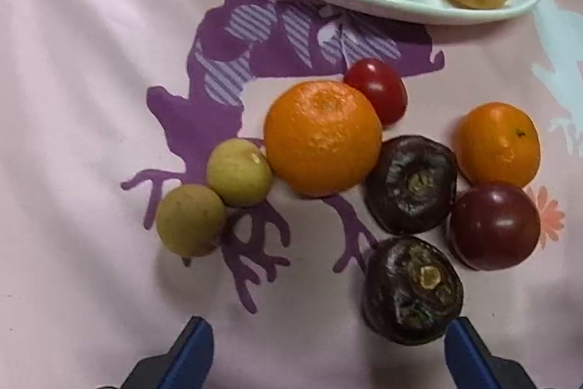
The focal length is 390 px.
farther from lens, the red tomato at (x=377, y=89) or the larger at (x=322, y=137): The red tomato
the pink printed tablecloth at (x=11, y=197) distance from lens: 139 mm
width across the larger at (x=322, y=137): 45 mm
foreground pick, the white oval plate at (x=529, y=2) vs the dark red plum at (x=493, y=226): The dark red plum
